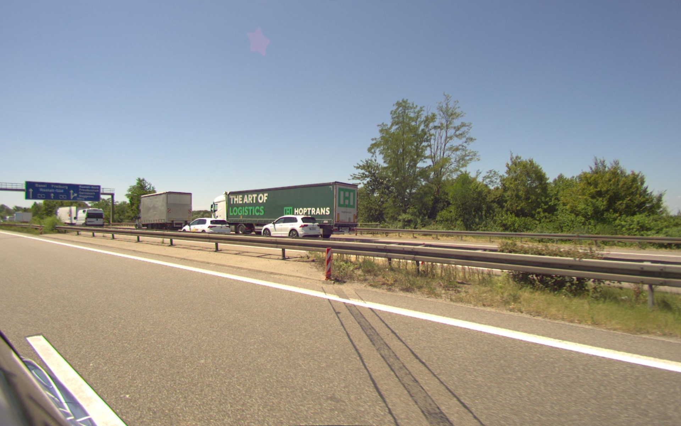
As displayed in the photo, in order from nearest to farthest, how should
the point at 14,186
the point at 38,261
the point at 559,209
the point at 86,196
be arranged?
the point at 38,261 → the point at 559,209 → the point at 14,186 → the point at 86,196

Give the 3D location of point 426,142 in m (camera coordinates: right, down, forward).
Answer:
(9.81, -7.27, 38.23)

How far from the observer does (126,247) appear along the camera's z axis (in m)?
16.5

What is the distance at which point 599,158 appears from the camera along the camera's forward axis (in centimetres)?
2471

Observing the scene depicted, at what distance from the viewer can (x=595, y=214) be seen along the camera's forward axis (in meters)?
23.6

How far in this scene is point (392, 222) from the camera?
115 ft

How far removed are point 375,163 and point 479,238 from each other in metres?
14.6

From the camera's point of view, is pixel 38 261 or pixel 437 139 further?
pixel 437 139

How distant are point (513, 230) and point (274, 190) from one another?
18.7m

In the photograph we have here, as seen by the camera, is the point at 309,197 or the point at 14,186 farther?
the point at 14,186

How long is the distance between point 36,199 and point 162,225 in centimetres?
5530

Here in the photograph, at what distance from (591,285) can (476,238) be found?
22595 mm

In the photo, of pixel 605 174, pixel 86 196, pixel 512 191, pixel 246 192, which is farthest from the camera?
pixel 86 196

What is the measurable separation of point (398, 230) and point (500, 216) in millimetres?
8301

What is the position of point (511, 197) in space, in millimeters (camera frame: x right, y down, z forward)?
(14098, -1077, 28270)

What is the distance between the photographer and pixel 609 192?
23234 millimetres

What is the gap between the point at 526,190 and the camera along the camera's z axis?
1063 inches

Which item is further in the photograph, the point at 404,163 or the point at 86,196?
the point at 86,196

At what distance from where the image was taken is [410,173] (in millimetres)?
33986

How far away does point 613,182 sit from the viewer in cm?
2291

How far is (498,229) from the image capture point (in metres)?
27.4

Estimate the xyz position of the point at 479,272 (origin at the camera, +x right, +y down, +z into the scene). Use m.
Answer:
(3.48, 1.43, 8.56)

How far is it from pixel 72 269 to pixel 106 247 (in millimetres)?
8043
